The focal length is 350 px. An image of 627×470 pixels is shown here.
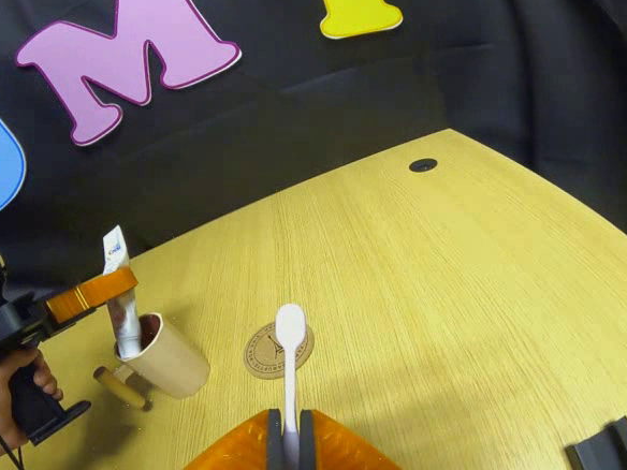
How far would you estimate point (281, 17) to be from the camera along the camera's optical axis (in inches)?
20.08

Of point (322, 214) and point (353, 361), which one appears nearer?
point (353, 361)

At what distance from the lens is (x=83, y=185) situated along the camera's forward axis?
0.617m

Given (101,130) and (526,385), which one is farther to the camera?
(101,130)

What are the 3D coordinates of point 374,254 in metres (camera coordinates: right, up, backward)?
(0.083, -0.030, -0.464)

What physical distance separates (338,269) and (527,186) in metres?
0.331

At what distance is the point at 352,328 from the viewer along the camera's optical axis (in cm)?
36.8

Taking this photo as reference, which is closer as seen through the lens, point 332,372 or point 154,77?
point 332,372

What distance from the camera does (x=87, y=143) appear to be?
1.854 ft

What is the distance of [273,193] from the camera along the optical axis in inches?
30.14

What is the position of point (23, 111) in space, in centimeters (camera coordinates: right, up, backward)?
(-56.6, 30.8, -46.6)

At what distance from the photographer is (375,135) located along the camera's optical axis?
721 mm

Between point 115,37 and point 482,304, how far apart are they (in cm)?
72.8

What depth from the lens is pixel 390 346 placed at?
32.9cm

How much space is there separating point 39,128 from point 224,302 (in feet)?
1.827

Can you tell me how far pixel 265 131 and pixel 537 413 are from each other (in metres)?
0.670

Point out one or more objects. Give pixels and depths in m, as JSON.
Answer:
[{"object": "cup", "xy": [165, 362], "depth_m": 0.331}, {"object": "toothbrush", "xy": [290, 339], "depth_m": 0.151}]

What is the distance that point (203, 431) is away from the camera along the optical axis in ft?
1.007
